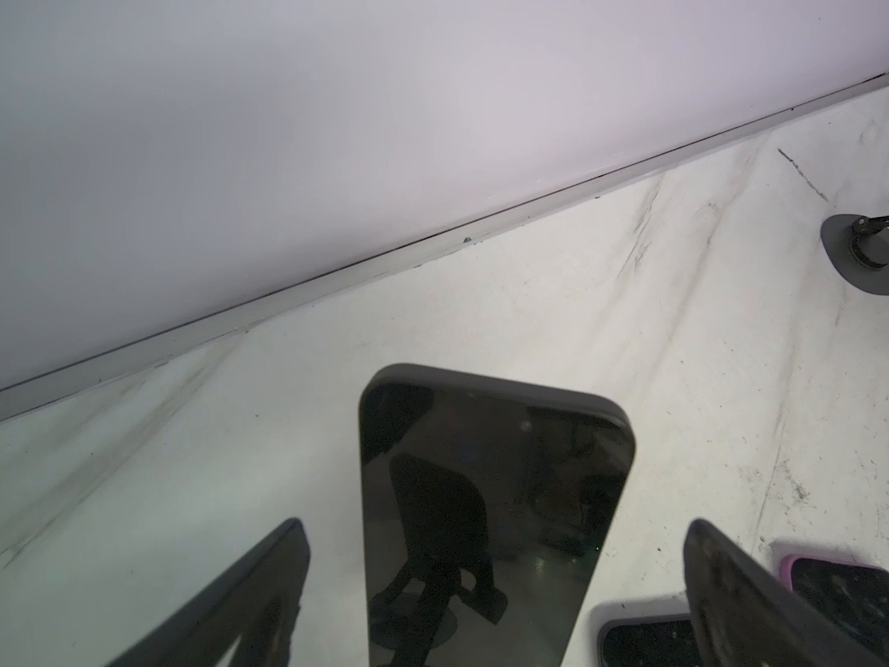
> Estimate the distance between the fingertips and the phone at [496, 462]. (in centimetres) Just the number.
1.8
